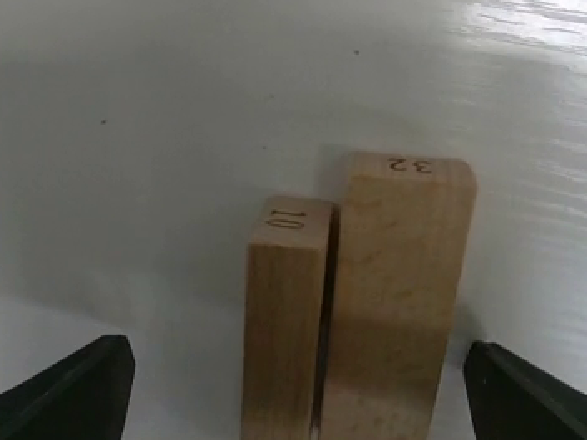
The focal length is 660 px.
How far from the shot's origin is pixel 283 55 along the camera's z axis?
0.129 metres

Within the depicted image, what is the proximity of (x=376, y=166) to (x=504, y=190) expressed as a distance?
30mm

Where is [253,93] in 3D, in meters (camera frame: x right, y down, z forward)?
(-0.008, -0.025, 0.133)

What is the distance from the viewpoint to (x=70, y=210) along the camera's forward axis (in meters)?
0.147

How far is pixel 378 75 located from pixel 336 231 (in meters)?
0.032

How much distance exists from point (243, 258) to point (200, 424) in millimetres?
50

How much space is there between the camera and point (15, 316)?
160 mm

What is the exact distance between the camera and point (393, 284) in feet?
0.407

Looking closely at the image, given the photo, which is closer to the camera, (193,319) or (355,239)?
(355,239)

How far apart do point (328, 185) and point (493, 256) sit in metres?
0.039

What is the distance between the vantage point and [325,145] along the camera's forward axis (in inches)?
5.31

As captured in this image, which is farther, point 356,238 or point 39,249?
point 39,249

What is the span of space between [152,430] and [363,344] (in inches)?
2.79

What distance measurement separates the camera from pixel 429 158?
0.133 metres

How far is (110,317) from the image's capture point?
157 mm

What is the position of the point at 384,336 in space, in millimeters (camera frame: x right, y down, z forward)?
(18, 23, 129)

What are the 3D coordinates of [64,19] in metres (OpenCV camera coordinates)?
(-0.045, -0.039, 0.131)

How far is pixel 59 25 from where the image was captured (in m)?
0.132

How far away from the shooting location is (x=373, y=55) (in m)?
0.127
